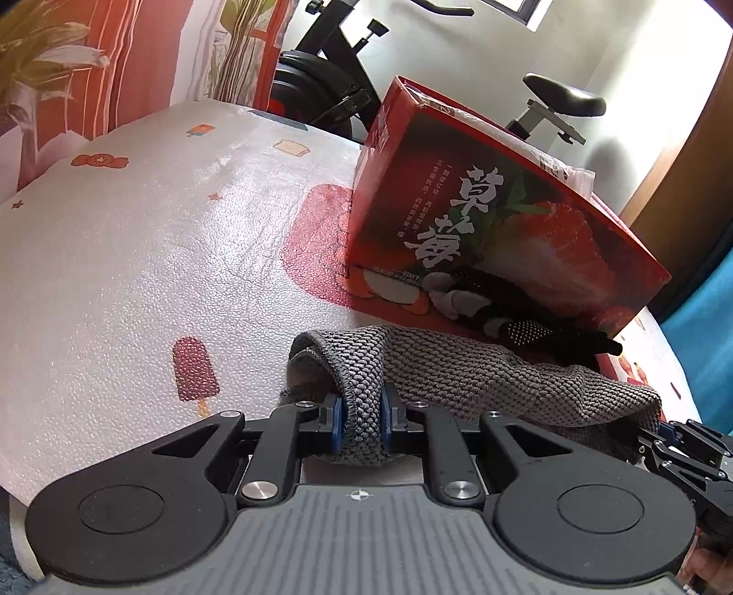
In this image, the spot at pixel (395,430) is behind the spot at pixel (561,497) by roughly 1.7 in.
